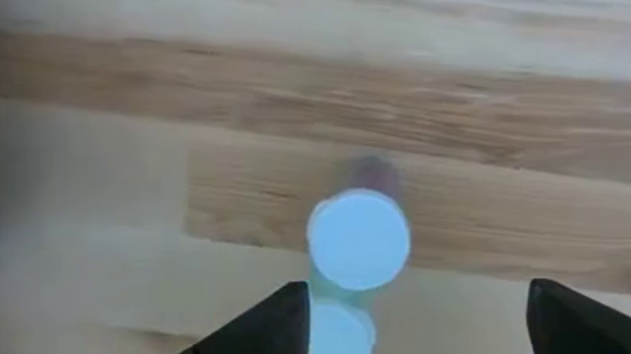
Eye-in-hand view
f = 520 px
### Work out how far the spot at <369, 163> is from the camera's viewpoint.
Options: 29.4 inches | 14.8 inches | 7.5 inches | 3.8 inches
7.5 inches

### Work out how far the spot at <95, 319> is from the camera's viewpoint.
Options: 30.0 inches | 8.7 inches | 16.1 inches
8.7 inches

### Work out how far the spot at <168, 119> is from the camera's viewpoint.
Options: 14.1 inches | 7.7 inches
7.7 inches

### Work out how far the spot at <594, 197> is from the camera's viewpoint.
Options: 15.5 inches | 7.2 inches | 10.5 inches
7.2 inches

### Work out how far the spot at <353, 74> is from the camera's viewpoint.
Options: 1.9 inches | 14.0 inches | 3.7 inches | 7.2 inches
7.2 inches

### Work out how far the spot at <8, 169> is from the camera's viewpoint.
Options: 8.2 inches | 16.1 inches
8.2 inches

